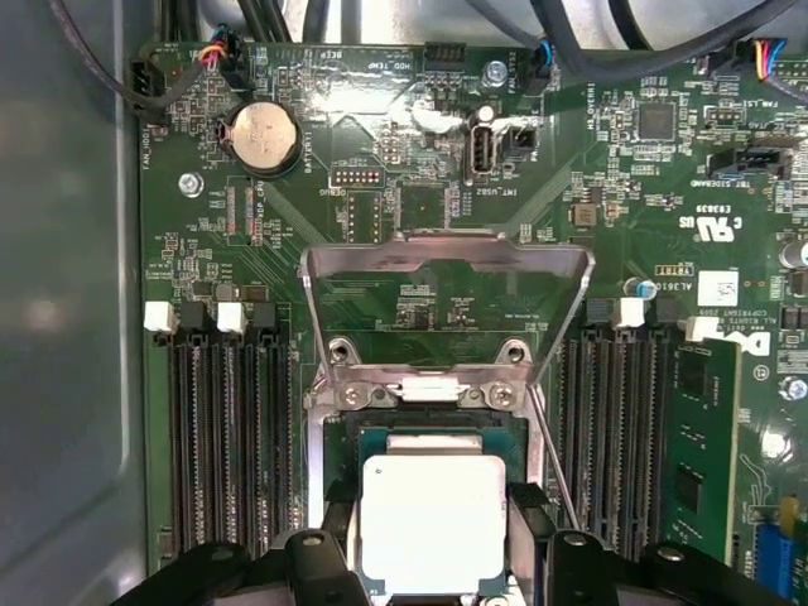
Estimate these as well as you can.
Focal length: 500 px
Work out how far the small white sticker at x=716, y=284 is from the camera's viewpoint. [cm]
16.3 centimeters.

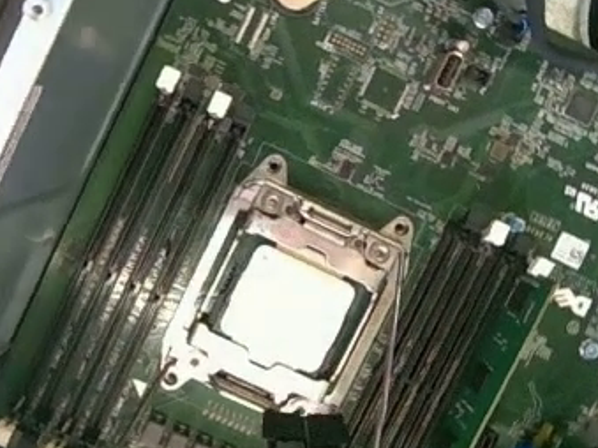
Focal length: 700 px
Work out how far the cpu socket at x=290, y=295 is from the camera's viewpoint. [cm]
27.3 centimeters.

